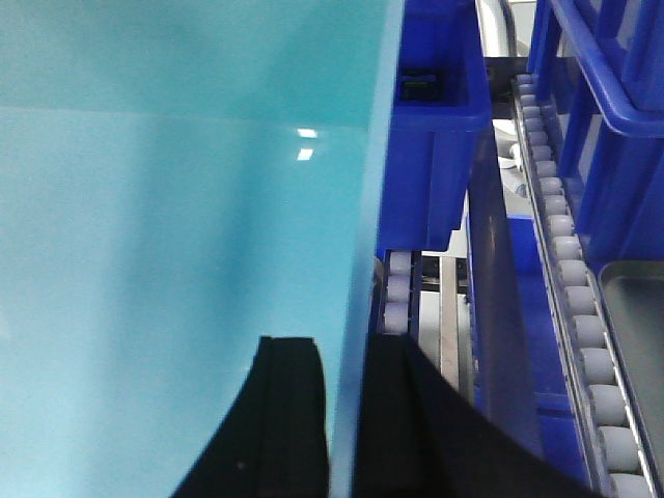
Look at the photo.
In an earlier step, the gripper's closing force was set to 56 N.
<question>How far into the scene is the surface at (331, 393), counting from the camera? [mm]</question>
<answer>Depth: 198 millimeters.</answer>
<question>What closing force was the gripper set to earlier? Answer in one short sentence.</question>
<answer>The gripper's closing force was set to 56 N.</answer>
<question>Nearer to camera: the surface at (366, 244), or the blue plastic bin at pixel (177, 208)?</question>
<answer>The surface at (366, 244).</answer>
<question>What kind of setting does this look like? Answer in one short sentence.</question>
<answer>It looks like a storage rack with roller tracks and plastic containers.</answer>
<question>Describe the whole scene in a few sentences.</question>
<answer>A large, smooth light-blue surface fills the left side of the view, very close to the camera, with the dark, blurry tips of the gripper in front of it at the bottom. To the right, dark blue plastic containers sit around metal tracks lined with small white rollers. Part of a grey surface shows at the right edge.</answer>
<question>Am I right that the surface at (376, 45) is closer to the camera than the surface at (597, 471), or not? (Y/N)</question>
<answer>Y</answer>
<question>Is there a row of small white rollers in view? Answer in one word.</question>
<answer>Yes</answer>
